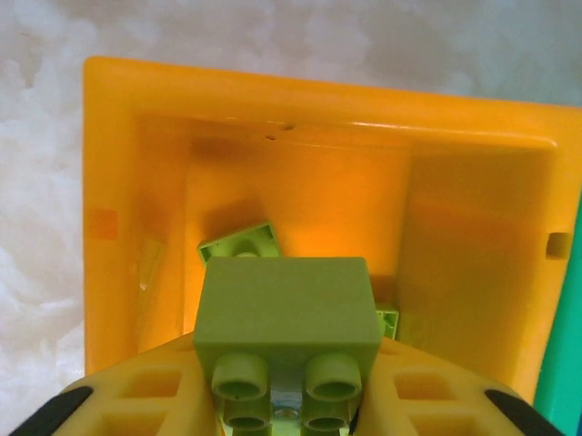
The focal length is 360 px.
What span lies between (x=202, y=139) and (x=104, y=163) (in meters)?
0.07

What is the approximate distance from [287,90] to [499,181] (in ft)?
0.21

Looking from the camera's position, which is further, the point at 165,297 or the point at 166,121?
the point at 165,297

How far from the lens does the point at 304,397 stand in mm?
74

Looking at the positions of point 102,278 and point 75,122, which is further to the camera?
point 75,122

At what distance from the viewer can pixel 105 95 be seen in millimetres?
74

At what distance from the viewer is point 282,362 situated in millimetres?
69

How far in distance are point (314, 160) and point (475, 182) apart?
68mm

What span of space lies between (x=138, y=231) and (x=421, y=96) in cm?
7.5

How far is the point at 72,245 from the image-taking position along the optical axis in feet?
0.50

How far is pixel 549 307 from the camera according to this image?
93 millimetres

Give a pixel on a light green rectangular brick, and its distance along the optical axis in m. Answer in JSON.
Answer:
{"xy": [286, 309], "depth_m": 0.070}

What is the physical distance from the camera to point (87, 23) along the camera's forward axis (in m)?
0.14

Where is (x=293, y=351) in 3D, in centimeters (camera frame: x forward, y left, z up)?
(6.6, -0.2, -2.4)

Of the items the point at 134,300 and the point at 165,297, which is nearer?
the point at 134,300

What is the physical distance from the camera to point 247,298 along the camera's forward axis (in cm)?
7.2

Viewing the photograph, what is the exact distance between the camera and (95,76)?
73 millimetres

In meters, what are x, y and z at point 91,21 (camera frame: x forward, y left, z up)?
(0.140, 0.077, 0.079)
